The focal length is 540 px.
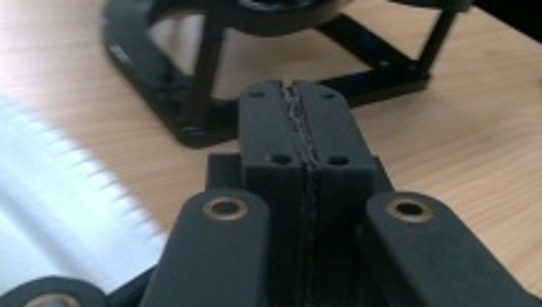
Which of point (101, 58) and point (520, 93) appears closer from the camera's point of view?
point (101, 58)

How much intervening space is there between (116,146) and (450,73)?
0.358m

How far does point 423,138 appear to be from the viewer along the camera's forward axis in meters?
0.434

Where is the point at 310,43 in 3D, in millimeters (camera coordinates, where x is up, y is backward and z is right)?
(105, -516, 37)

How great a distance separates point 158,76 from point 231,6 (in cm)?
11.1

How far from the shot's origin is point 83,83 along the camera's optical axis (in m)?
0.372

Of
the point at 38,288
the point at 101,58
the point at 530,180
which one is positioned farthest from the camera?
the point at 530,180

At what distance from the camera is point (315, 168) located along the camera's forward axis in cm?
8.9

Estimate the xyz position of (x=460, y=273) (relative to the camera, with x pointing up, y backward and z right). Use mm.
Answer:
(-14, -66, 23)

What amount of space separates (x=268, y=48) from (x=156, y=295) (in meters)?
0.440

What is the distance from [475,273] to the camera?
0.066 meters

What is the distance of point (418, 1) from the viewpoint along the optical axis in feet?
1.289

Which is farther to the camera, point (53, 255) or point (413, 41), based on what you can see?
point (413, 41)

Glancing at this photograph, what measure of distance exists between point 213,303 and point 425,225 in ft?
0.106

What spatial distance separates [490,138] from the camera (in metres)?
0.463

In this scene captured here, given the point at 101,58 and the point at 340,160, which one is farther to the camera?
the point at 101,58

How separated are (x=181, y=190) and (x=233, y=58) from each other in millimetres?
172

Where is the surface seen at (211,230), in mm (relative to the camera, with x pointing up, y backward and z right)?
(-10, -73, -8)

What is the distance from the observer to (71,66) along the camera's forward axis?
38.5 centimetres

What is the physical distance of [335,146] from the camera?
0.305 ft

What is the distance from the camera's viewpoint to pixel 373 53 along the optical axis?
1.668 ft

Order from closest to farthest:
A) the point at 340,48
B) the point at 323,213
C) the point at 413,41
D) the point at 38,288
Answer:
1. the point at 38,288
2. the point at 323,213
3. the point at 340,48
4. the point at 413,41

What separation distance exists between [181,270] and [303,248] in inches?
1.19
